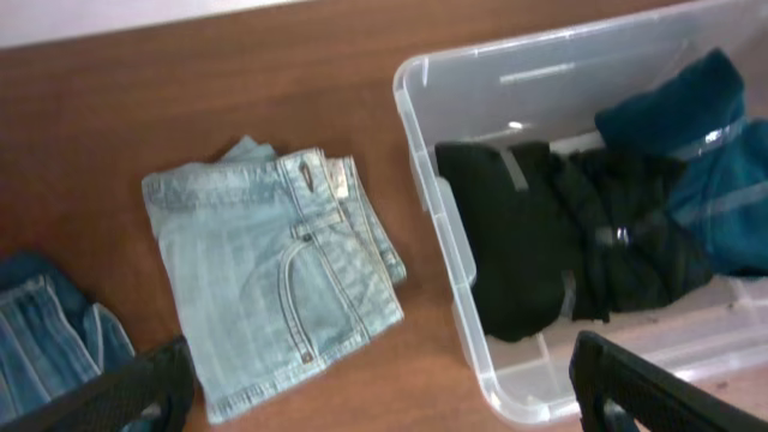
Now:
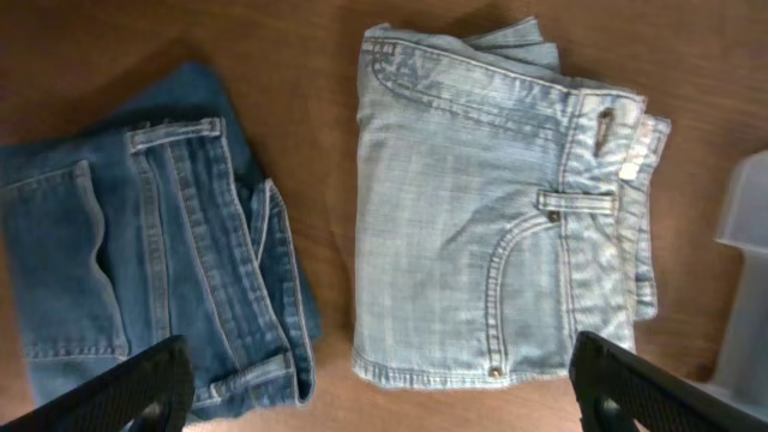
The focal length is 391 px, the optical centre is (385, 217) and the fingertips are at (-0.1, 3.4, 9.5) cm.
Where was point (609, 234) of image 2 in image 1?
[346, 233]
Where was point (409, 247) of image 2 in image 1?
[215, 301]
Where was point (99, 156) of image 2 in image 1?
out of view
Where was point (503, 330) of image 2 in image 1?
[302, 326]
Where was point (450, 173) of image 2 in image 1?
[227, 242]
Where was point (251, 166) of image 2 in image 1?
[84, 305]
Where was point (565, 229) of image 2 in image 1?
[318, 242]
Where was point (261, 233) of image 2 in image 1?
[97, 344]
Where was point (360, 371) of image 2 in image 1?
[211, 416]
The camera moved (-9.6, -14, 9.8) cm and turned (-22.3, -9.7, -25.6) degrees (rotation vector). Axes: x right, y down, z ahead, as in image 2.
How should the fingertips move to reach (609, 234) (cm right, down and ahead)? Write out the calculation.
Same point in image 1: (346, 233)
Lens distortion: small
Corrected for the turn = (346, 233) rotated by (22.3, 9.7, 25.6) degrees = (443, 75)
Disparity in x = 443 - 609 = -166 px
Pixels from centre = 443 - 385 = 58 px
Depth = (focal length · move right - pixels from centre · move ahead) / disparity = (391 · (-9.6) - 58 · 9.8) / (-166) = (-3753.6 - 568.4) / (-166) = -4322 / (-166) = 26.0 cm
Right of the camera = (x - centre x) · depth / focal length = (609 - 385) · 26.0 / 391 = 14.9 cm
Down from the camera = (y - centre y) · depth / focal length = (234 - 217) · 26.0 / 391 = 1.1 cm
From the fingertips = (right, down, depth) - fingertips = (14.9, 1.1, 26.0) - (-0.1, 3.4, 9.5) = (15.0, -2.3, 16.5) cm
Between the fingers? no
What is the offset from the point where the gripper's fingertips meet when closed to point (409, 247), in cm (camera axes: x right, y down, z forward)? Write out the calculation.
Same point in image 1: (215, 301)
Lens distortion: small
Corrected for the turn = (215, 301) rotated by (22.3, 9.7, 25.6) degrees = (299, 86)
Disparity in y = 86 - 247 = -161 px
Pixels from centre = 86 - 217 = -131 px
Depth = (focal length · move down - pixels from centre · move ahead) / disparity = (391 · (-14) - (-131) · 9.8) / (-161) = (-5474 - (-1283.8)) / (-161) = -4190.2 / (-161) = 26.0 cm
Right of the camera = (x - centre x) · depth / focal length = (409 - 385) · 26.0 / 391 = 1.6 cm
Down from the camera = (y - centre y) · depth / focal length = (247 - 217) · 26.0 / 391 = 2.0 cm
From the fingertips = (right, down, depth) - fingertips = (1.6, 2.0, 26.0) - (-0.1, 3.4, 9.5) = (1.7, -1.4, 16.5) cm
Between the fingers? no
